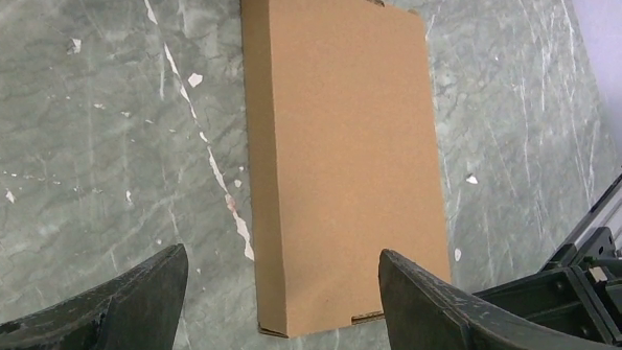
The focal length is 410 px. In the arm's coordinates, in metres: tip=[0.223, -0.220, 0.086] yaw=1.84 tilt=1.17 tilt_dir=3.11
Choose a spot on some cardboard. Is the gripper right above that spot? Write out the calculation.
Cardboard: at (344, 152)
Where the gripper would land: (207, 268)
Gap right in the picture ≈ 0.062 m
Gap up in the picture ≈ 0.065 m
Picture right, in the arm's axes = (cos(yaw), sin(yaw)) = (cos(1.84), sin(1.84)) = (-0.266, 0.964)
Picture up, in the arm's axes = (-sin(yaw), cos(yaw)) = (-0.964, -0.266)
Move = gap right × picture right + gap up × picture up = 0.062 × (-0.266, 0.964) + 0.065 × (-0.964, -0.266) = (-0.079, 0.042) m
New position = tip + move = (0.223, -0.220) + (-0.079, 0.042) = (0.144, -0.178) m
Length of the move = √((-0.079)² + 0.042²) = 0.089 m
Lined up (within 0.02 m)? 0.089 ≥ 0.02, so no
